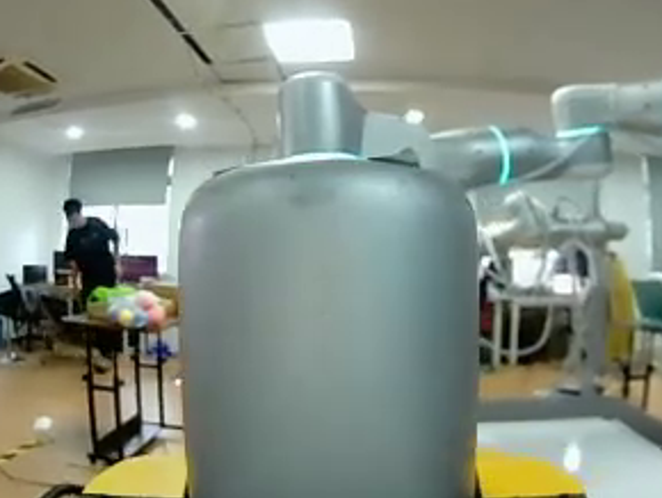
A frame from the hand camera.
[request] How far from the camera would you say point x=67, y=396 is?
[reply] 312.7 cm
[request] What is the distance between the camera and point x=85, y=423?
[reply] 263.5 cm
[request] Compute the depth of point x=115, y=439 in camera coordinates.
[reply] 217.0 cm
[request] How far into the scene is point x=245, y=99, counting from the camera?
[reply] 431.4 cm
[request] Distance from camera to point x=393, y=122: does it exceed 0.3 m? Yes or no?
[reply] yes
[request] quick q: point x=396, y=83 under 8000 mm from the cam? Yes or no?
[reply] yes
